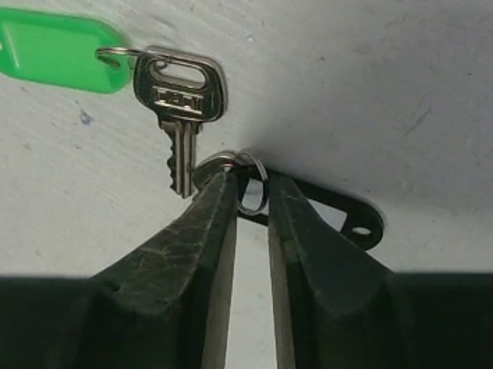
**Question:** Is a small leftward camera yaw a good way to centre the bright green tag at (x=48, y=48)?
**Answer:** Yes.

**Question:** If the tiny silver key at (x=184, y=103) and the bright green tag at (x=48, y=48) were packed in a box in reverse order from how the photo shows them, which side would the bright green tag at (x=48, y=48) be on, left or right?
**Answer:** Right.

